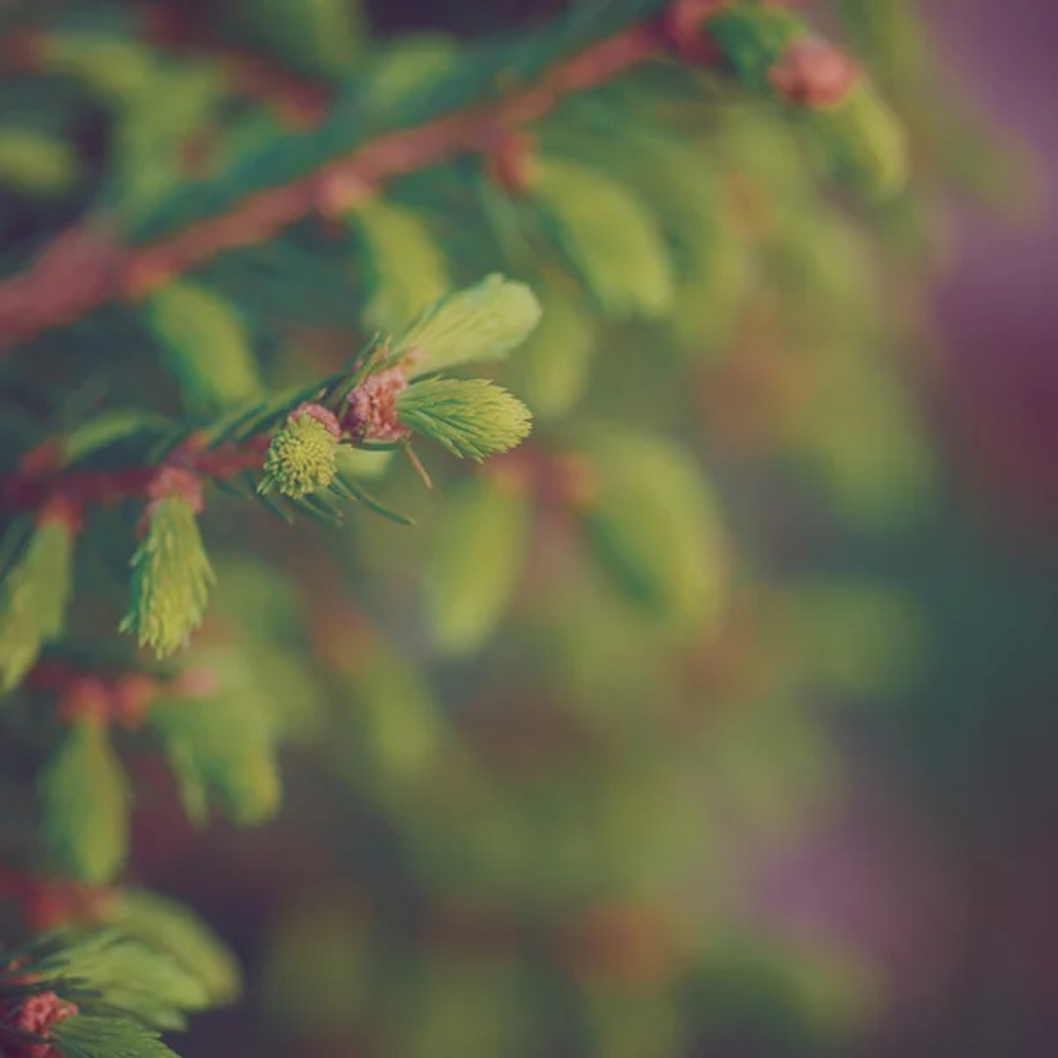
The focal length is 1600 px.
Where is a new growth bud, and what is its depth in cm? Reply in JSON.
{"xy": [302, 454], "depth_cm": 20.7}
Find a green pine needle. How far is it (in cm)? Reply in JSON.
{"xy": [170, 579], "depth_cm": 22.5}
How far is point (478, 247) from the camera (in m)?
0.314
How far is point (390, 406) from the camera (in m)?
0.213
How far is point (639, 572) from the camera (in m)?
0.301
